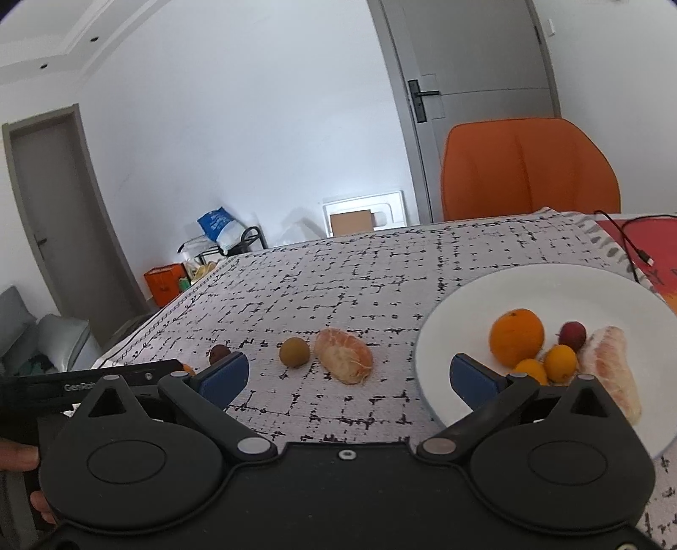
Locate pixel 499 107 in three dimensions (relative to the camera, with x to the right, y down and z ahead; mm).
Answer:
(781, -886, 1313)

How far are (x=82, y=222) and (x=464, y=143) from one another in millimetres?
2764

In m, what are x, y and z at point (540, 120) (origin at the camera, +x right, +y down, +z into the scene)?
(0.498, -0.414, 0.631)

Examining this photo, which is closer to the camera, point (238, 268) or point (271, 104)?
point (238, 268)

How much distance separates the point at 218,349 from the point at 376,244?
0.289 metres

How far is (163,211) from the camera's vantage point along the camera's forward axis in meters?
2.131

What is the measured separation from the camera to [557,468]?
0.042 m

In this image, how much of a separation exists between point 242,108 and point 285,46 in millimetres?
465

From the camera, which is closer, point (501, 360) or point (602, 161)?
point (501, 360)

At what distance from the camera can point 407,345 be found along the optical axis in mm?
262

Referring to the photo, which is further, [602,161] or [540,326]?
[602,161]

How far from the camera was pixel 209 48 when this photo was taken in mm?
1466

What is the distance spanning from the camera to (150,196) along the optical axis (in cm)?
208.3

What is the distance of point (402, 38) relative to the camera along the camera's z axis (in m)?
1.258

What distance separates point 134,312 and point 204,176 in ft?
4.845

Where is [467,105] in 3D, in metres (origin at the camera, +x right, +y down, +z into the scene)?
(0.611, -0.893, 1.354)

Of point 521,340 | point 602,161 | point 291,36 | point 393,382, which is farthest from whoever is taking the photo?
point 291,36

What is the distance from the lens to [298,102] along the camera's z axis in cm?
156.5

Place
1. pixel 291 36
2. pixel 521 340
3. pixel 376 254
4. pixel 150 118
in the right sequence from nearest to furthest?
pixel 521 340, pixel 376 254, pixel 291 36, pixel 150 118

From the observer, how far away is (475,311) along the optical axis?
23.9 centimetres

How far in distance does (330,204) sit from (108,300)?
207.9cm

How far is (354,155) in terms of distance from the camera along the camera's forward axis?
5.430 ft

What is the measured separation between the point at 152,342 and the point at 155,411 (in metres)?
0.372
